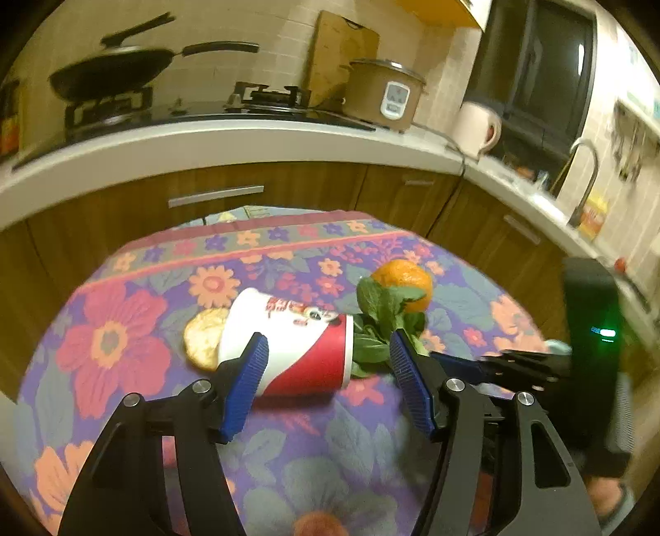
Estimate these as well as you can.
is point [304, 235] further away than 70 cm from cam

no

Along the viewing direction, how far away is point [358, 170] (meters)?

Approximately 0.458 m.

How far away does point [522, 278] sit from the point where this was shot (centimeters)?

I'd estimate 63.5 cm.

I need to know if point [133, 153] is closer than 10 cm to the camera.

no

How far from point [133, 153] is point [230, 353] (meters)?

Roughly 0.261 m.

